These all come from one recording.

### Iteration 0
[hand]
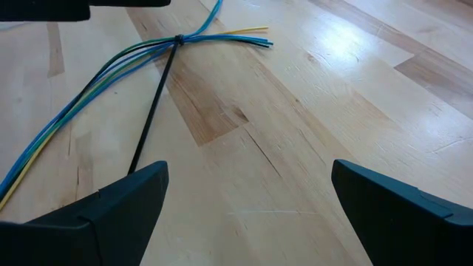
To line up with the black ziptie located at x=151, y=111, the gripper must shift left.

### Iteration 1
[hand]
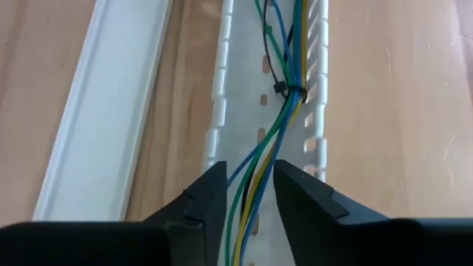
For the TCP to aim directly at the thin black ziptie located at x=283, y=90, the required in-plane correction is 2 centimeters to the right and 3 centimeters up.
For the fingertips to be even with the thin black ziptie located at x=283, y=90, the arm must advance 6 centimeters.
